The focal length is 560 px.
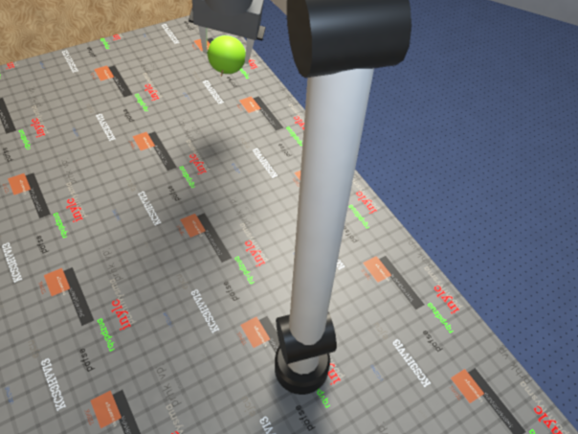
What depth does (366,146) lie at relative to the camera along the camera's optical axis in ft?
7.29

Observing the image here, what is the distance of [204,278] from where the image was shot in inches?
32.94

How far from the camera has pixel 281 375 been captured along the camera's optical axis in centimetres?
71.7

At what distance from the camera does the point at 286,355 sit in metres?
0.65

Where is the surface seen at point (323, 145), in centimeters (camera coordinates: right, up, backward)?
(2.4, 5.0, -38.9)

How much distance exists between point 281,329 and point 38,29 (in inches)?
31.86

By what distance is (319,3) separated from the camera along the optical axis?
0.30 metres

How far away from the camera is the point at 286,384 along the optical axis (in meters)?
0.72

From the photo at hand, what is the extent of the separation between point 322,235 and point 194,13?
44.7 centimetres

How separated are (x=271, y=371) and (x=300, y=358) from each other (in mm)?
112

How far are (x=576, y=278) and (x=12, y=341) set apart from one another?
173.8 centimetres

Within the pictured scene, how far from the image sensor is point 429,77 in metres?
2.50

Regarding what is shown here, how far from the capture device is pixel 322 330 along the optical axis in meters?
0.64

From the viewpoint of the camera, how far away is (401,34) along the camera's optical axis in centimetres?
31.7

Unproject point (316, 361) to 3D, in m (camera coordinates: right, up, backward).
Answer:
(0.034, -0.179, -0.703)

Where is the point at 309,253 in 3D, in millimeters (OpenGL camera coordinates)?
(18, -32, -499)
